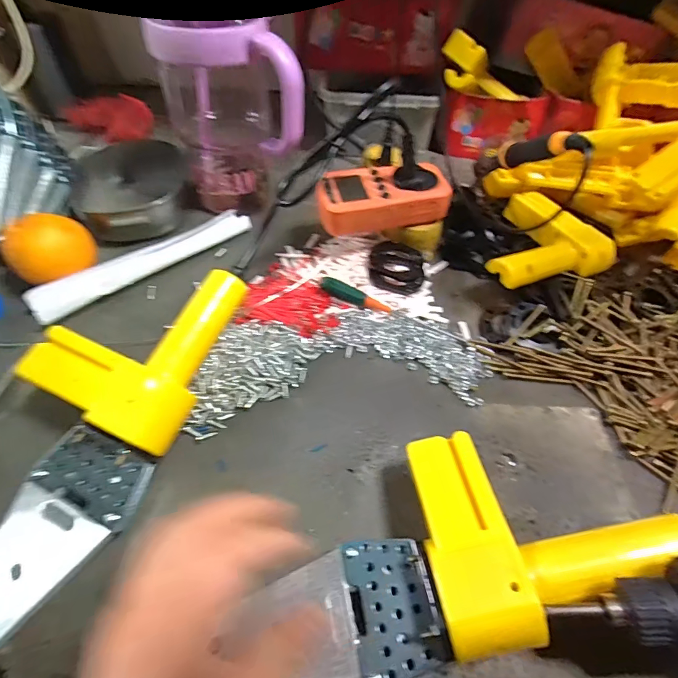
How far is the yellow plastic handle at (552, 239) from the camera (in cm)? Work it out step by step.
Endpoints: (486, 263), (615, 263)
Actual size ≈ 13.4 cm
Size in pixels = 615 − 486 = 129 px
Focal length ≈ 400 px
Depth = focal length × actual size / size in pixels = 400 × 13.4 / 129 = 41.6 cm
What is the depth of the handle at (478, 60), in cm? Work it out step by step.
Endpoints: (456, 28), (521, 101)
Actual size ≈ 12.7 cm
Size in pixels = √((521 − 456)² + (101 − 28)²) = 98 px
Depth = focal length × actual size / size in pixels = 400 × 12.7 / 98 = 51.8 cm
